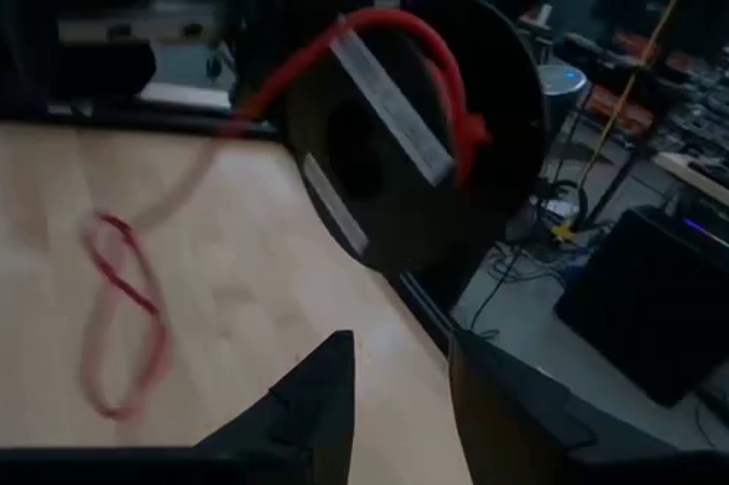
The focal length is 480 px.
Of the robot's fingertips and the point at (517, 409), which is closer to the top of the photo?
the robot's fingertips
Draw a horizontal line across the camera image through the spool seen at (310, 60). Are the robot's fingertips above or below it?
below
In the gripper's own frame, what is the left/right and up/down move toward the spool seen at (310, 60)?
left by 2.4 cm, up by 6.3 cm
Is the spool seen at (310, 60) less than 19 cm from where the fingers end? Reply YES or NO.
YES
